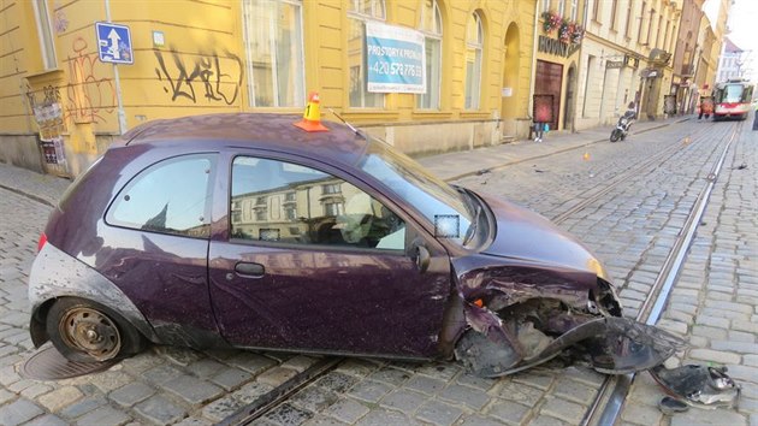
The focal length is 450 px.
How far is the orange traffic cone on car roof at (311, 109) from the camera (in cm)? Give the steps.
Edge pixels: (312, 92), (312, 132)
True size ≈ 26.2 cm
Apparent size = 132 − 92 = 40 px
Depth = focal length × true size ÷ apparent size = 450 × 26.2 ÷ 40 = 294.8 cm
